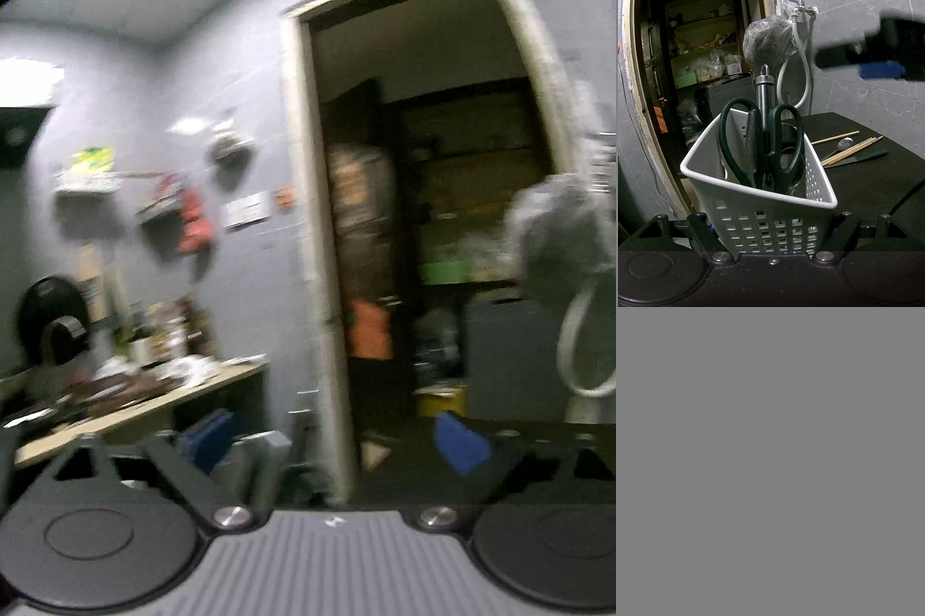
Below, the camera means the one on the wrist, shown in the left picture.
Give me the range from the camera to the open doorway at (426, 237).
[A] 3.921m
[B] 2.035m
[B]
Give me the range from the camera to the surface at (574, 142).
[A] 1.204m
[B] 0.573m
[B]
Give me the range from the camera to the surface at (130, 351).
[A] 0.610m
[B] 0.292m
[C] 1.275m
[C]
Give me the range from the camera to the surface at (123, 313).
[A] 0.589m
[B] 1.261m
[B]
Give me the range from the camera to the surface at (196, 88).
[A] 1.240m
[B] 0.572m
[A]
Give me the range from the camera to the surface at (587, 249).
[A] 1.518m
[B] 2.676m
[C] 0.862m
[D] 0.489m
[D]
